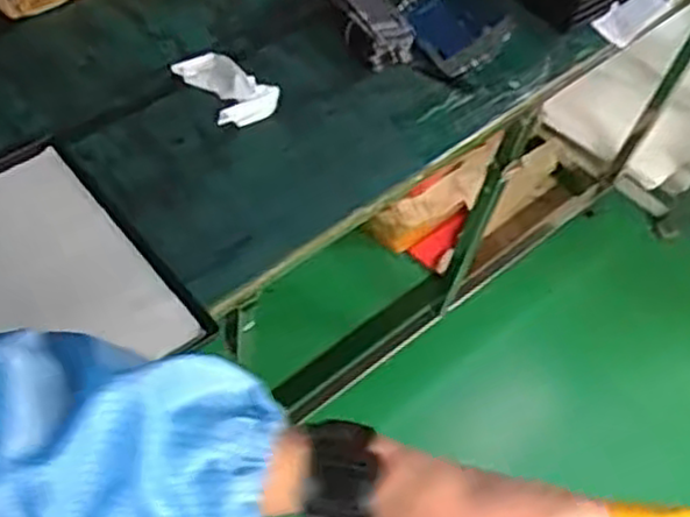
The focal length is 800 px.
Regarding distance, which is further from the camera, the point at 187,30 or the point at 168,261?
the point at 187,30

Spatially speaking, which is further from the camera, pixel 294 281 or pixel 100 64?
pixel 294 281

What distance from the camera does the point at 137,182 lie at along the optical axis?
1021 millimetres

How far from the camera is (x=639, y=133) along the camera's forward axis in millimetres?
1934

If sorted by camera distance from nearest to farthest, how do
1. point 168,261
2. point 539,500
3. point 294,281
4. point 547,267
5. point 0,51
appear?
point 539,500 → point 168,261 → point 0,51 → point 294,281 → point 547,267

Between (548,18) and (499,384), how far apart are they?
0.961 metres

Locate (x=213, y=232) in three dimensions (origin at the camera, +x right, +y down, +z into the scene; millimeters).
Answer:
(-165, -33, 1004)

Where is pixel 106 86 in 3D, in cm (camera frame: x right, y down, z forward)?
(-32.8, -23.6, 110.0)

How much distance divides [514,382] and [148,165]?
1228 millimetres

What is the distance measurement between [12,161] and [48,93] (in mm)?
126

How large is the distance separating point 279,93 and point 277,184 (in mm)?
151

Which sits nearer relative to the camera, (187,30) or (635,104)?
(187,30)

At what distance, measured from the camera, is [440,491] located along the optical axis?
37.8 cm

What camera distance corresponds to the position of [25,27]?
3.850ft

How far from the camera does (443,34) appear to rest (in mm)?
1233

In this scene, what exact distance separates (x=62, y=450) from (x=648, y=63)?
5.664 ft

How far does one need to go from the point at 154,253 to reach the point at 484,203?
0.679 m

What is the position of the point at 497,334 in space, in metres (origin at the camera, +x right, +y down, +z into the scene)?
(0.366, 0.188, 2.004)

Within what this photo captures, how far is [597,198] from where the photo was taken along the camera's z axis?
6.656ft

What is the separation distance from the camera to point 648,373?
6.452 ft

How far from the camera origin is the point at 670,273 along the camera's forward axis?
202.9cm

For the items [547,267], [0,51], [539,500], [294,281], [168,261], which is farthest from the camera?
[547,267]

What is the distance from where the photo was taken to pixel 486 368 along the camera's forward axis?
1.995 metres
